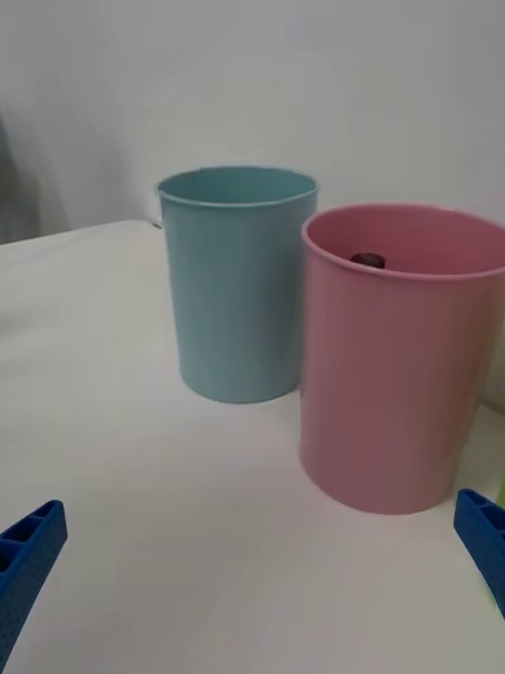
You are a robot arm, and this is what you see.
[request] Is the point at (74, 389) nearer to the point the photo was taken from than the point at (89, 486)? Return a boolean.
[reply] False
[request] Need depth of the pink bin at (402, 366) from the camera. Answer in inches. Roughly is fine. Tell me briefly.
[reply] Around 14 in.
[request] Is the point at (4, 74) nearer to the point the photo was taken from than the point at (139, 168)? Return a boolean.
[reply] False
